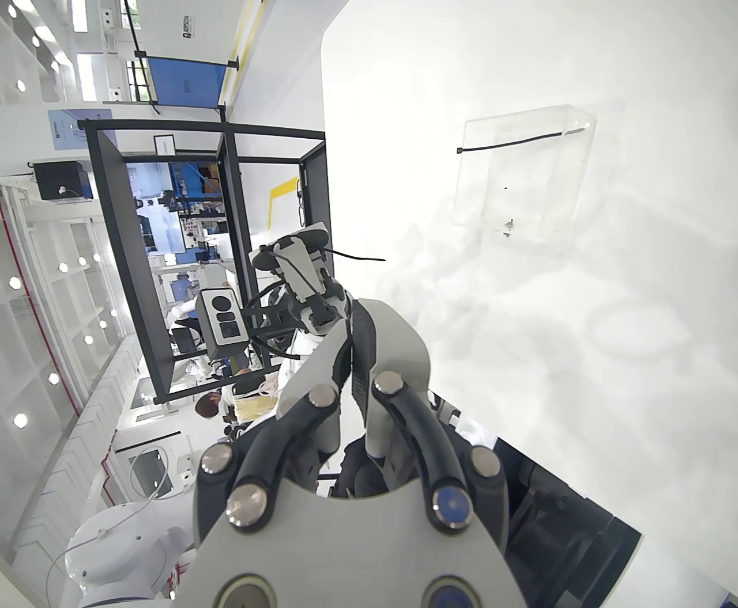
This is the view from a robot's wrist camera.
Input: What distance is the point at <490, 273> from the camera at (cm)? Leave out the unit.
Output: 30.3
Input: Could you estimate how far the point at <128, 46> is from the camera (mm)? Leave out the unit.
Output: 2907
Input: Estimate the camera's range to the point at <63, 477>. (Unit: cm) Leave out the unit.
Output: 266.3
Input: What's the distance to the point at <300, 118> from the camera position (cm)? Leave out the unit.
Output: 190.4
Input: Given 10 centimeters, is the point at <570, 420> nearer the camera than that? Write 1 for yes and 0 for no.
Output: 0
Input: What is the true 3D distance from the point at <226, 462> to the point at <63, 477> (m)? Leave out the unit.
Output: 4.387
